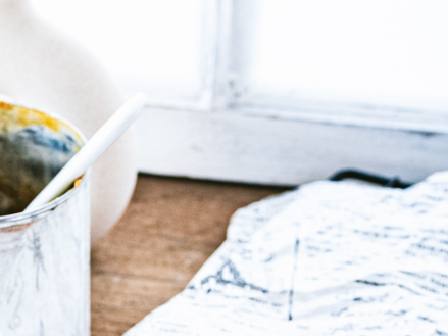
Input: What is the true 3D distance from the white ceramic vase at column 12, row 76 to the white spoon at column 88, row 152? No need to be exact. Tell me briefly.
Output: Best guess: 7 centimetres.
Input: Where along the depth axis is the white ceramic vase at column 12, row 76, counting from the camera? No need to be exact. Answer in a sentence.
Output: It's about 70 centimetres away.
